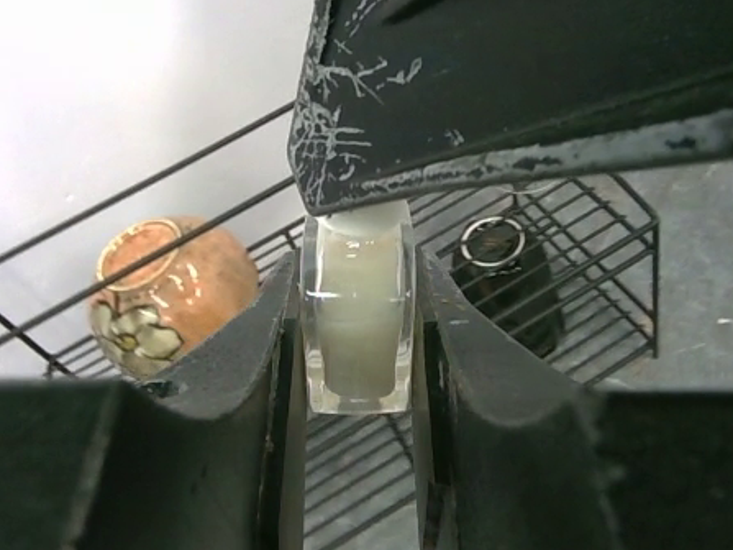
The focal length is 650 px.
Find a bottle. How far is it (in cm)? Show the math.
Location: (358, 340)
Edge pixels: (304, 310), (416, 306)
Span in pixels = √((416 − 304)² + (310 − 306)²) = 112 px
Actual span ≈ 2.0 cm
Depth = focal length × actual span ÷ span in pixels = 650 × 2.0 ÷ 112 = 11.6 cm
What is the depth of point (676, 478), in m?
0.032
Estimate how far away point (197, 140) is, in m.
0.615
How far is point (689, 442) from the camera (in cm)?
3.3
